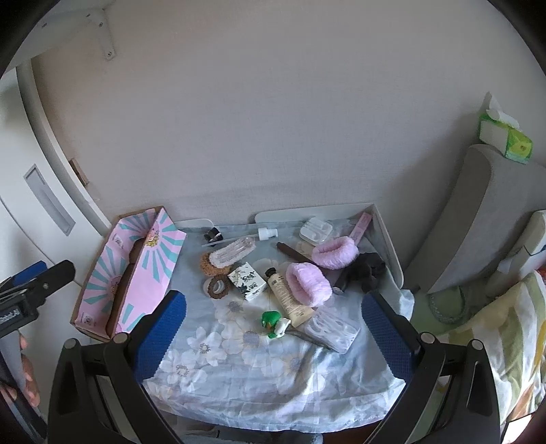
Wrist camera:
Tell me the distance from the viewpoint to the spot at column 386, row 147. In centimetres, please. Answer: 30.8 cm, roughly.
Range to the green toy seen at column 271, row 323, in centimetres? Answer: Somewhere near 29.7 cm.
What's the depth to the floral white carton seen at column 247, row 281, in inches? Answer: 13.9 in from the camera.
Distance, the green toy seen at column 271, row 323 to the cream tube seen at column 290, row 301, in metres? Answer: Approximately 0.048 m.
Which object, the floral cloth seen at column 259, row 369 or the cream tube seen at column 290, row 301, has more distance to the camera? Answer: It would be the cream tube.
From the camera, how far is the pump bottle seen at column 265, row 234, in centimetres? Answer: Roughly 41.5 cm.
